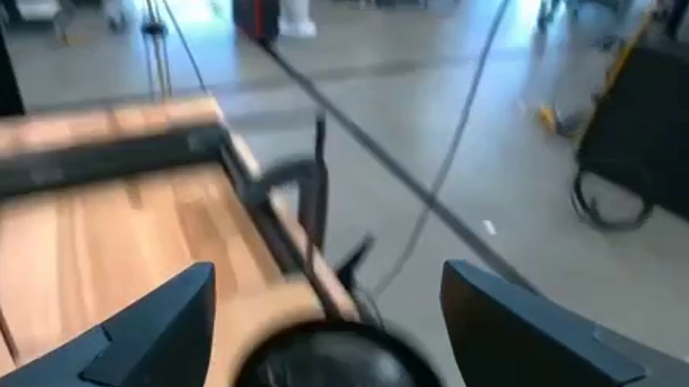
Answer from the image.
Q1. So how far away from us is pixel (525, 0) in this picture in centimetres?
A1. 480 cm

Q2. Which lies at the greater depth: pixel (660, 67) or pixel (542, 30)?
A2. pixel (542, 30)

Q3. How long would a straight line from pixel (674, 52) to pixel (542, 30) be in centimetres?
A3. 234 cm

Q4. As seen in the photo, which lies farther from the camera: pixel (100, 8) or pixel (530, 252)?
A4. pixel (100, 8)

